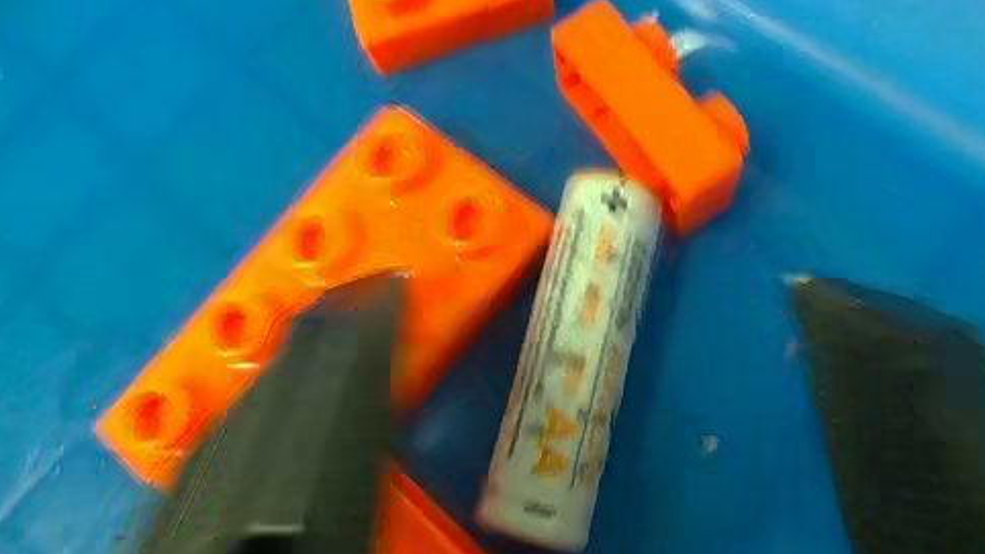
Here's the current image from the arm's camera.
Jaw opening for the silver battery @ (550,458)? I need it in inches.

0.5 in

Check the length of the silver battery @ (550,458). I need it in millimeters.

49 mm

